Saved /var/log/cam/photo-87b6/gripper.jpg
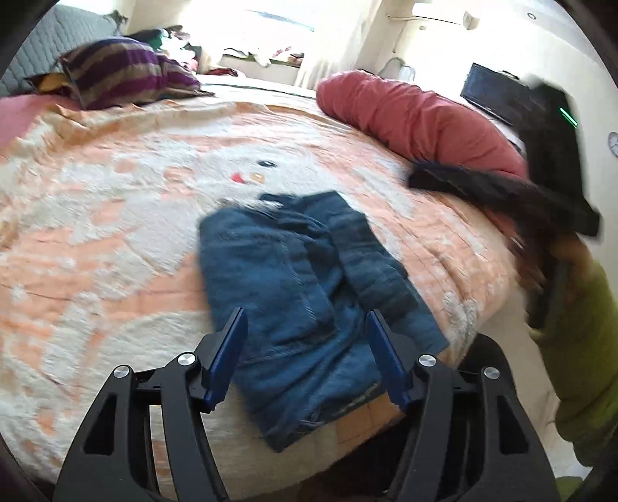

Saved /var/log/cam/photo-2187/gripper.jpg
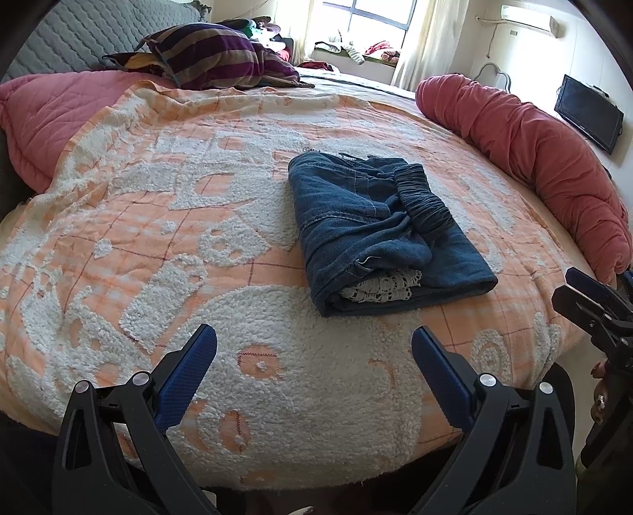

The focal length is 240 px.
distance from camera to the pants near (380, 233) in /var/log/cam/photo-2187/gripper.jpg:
159 millimeters
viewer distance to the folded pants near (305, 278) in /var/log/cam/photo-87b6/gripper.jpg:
163 millimeters
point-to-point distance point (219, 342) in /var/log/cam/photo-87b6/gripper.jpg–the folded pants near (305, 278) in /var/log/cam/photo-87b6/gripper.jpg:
87 millimeters
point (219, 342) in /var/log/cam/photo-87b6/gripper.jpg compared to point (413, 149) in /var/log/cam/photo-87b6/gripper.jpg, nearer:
point (219, 342) in /var/log/cam/photo-87b6/gripper.jpg
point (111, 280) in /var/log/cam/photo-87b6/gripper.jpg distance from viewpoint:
152 millimeters
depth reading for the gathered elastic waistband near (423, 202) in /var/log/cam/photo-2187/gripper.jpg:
190 millimeters
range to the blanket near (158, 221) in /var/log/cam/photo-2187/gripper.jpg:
207 millimeters
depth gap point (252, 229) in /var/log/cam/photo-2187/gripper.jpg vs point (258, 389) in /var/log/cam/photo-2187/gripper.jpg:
90 millimeters
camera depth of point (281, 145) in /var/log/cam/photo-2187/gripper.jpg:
367 millimeters
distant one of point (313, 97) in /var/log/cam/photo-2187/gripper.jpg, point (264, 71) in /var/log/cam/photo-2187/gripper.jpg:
point (264, 71) in /var/log/cam/photo-2187/gripper.jpg
